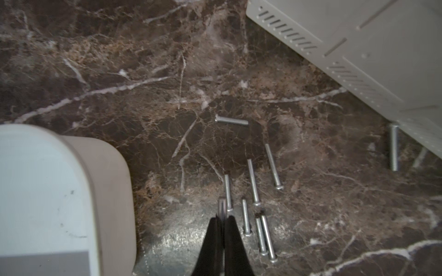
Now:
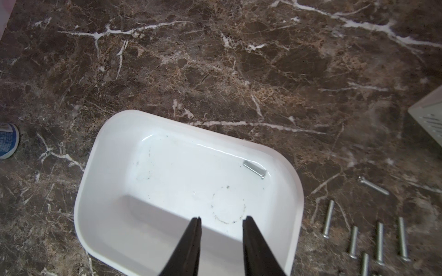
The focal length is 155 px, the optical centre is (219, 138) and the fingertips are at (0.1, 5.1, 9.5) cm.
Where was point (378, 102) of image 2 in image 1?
[214, 15]
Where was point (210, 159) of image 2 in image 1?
[39, 165]
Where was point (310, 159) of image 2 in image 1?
[159, 116]
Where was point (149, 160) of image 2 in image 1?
out of view
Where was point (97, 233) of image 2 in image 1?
out of view
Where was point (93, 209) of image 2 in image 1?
out of view
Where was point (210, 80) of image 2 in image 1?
[1, 56]
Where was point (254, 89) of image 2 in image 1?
[65, 49]
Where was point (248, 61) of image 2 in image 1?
[44, 12]
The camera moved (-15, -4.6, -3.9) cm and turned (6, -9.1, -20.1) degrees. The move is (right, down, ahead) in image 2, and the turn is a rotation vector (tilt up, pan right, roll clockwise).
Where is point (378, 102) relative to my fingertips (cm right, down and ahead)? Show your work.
Match in image 1: (214, 15)
Lens distortion: small
With the camera's turn undone = (214, 15) rotated by (-6, 9.1, 20.1) degrees = (276, 46)
Disparity in x = 276 - 378 = -102 px
Pixels from centre = 276 - 219 = 57 px
Depth = (focal length · move right - pixels from centre · move ahead) / disparity = (155 · (-15) - 57 · (-3.9)) / (-102) = (-2325 - (-222.3)) / (-102) = -2102.7 / (-102) = 20.6 cm
Right of the camera ≈ 21.2 cm
Down from the camera ≈ -4.5 cm
From the fingertips = (right, down, depth) - fingertips = (21.2, -4.5, 20.6) - (0.1, 5.1, 9.5) = (21.1, -9.6, 11.1) cm
Between the fingers? no
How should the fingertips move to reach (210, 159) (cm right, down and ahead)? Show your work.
Match in image 1: (39, 165)
Lens distortion: small
With the camera's turn undone = (39, 165) rotated by (-6, 9.1, 20.1) degrees = (86, 125)
Disparity in x = 86 - 210 = -124 px
Pixels from centre = 86 - 219 = -133 px
Depth = (focal length · move right - pixels from centre · move ahead) / disparity = (155 · (-15) - (-133) · (-3.9)) / (-124) = (-2325 - 518.7) / (-124) = -2843.7 / (-124) = 22.9 cm
Right of the camera ≈ -1.2 cm
Down from the camera ≈ 2.8 cm
From the fingertips = (right, down, depth) - fingertips = (-1.2, 2.8, 22.9) - (0.1, 5.1, 9.5) = (-1.3, -2.3, 13.4) cm
Between the fingers? no
